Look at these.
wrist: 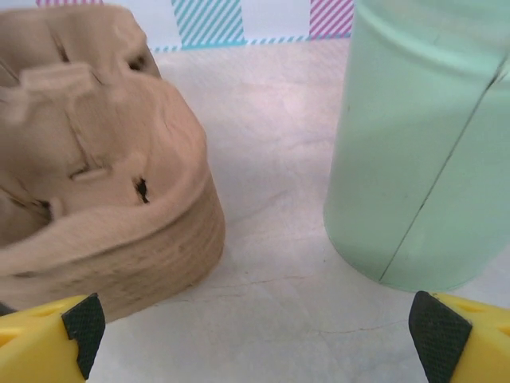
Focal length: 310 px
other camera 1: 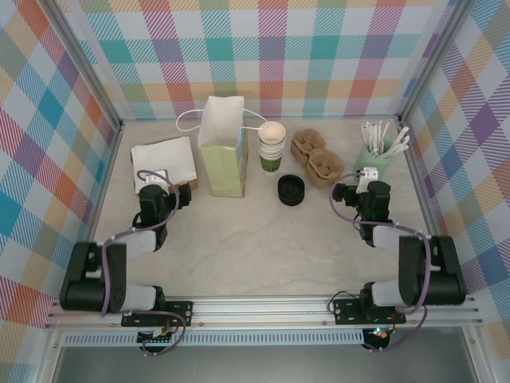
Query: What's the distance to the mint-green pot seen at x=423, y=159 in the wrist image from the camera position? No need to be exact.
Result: 11 centimeters
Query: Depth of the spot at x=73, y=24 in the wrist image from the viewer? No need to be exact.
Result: 22 centimeters
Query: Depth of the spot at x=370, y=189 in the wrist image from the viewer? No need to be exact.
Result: 15 centimeters
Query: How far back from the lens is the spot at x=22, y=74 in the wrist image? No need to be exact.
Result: 16 centimeters
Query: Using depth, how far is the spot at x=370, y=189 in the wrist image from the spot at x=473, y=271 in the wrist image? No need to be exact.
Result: 8 centimeters
